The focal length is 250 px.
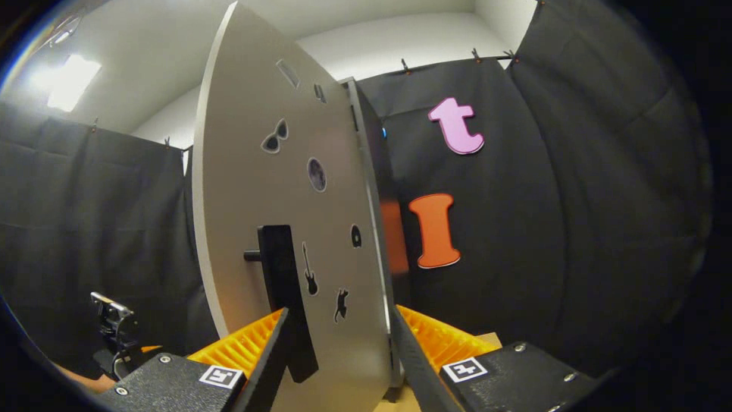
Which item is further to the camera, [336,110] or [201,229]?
[336,110]

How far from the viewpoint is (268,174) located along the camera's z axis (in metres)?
0.166

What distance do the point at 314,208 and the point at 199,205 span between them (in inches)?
4.89

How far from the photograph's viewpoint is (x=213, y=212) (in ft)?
0.362

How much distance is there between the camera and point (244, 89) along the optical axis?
15.0 centimetres

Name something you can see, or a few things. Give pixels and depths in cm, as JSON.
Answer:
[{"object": "open cabinet door", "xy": [272, 217], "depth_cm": 16.1}]

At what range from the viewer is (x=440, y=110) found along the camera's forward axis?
28.53 inches

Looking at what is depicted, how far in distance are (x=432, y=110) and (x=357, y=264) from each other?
0.665 m

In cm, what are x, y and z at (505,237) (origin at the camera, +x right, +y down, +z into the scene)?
(42.1, 10.6, 63.8)

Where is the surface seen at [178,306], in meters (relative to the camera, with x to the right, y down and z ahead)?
(-0.764, 0.497, 0.711)

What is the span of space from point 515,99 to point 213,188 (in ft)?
3.084

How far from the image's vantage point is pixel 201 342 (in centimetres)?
73.7

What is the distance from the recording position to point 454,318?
2.100ft

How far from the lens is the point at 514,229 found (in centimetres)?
63.4

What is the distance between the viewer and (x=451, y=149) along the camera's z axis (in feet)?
2.325

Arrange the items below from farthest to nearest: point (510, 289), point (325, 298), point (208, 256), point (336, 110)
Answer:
point (510, 289) > point (336, 110) > point (325, 298) > point (208, 256)

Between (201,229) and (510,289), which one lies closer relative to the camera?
(201,229)

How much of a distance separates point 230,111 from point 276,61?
0.415 ft
